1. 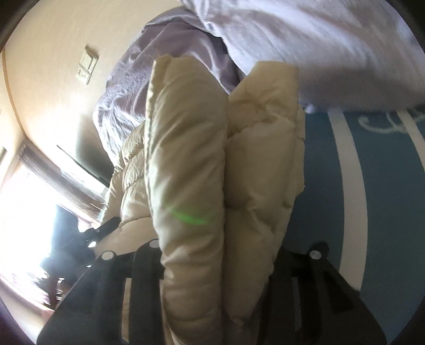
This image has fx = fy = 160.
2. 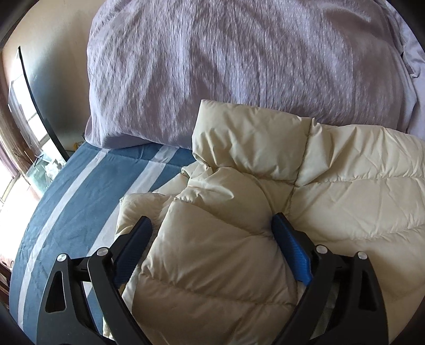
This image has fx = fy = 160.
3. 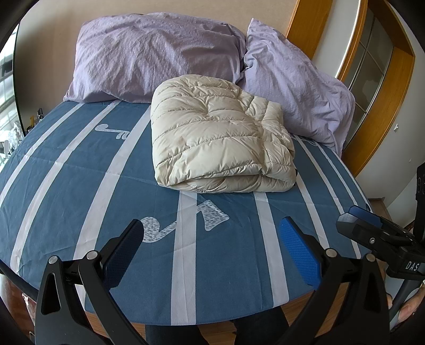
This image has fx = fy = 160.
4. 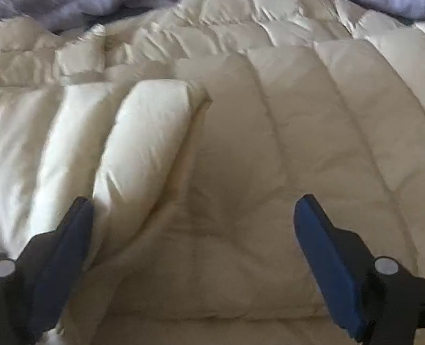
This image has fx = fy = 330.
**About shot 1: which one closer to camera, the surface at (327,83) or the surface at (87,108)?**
The surface at (327,83).

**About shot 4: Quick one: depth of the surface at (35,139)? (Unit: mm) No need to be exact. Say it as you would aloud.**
One hundred fifty millimetres.

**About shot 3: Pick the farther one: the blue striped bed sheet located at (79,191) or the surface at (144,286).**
The blue striped bed sheet located at (79,191).

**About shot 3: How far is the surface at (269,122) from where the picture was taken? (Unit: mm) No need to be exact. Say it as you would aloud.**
Three hundred eighteen millimetres.

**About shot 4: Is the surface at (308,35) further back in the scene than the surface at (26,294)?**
Yes.

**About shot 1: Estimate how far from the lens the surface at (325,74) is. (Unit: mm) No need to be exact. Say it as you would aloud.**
One hundred forty-one millimetres.

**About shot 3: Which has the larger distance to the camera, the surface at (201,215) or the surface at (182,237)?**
The surface at (201,215).

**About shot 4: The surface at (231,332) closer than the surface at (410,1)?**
Yes.

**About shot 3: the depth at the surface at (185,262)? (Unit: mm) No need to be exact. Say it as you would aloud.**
One hundred seventy millimetres.

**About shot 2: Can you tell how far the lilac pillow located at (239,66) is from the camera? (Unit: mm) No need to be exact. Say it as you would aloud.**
One hundred sixteen millimetres.

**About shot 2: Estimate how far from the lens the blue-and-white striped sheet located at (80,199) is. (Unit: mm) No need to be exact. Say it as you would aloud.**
One hundred sixty-eight millimetres.

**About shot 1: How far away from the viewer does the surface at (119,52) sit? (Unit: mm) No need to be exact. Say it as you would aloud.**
Three hundred forty-three millimetres.

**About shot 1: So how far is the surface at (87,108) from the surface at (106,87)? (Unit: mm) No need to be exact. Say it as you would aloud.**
Four hundred seventeen millimetres.

